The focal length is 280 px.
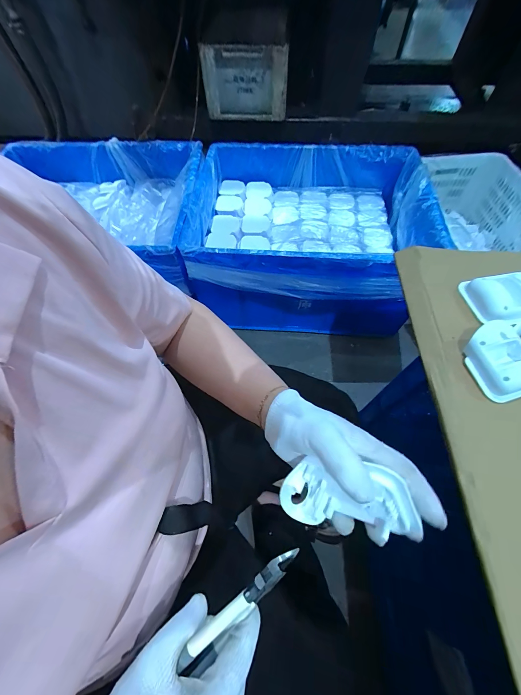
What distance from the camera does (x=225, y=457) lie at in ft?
1.413

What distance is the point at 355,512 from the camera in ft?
0.843

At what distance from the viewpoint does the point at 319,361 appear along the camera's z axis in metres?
1.003

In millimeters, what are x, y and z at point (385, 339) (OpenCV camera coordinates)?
(441, -29, 979)

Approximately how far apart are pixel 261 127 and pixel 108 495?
1749mm

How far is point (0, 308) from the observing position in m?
0.154

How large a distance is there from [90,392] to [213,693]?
0.217 metres

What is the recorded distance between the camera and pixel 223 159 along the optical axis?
102.2 cm

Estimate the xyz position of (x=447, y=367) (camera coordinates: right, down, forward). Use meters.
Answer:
(0.263, 0.028, 0.389)

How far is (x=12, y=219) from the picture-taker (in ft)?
0.561

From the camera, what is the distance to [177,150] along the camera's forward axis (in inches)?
38.64

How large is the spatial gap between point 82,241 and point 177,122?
1.726 metres

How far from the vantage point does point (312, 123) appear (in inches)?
56.52

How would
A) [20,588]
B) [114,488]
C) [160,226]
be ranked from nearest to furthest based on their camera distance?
[20,588] → [114,488] → [160,226]

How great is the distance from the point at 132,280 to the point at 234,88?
1511 millimetres

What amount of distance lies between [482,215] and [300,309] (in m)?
0.784

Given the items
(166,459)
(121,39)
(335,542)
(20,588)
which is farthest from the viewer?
(121,39)

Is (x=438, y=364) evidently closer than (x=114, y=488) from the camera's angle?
No

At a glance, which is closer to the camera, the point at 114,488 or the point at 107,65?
the point at 114,488

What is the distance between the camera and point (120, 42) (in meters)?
1.156

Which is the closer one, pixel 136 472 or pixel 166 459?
pixel 136 472

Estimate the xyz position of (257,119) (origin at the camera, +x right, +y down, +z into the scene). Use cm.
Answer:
(-1.7, -113.6, 137.9)

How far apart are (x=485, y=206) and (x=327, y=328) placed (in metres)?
0.721
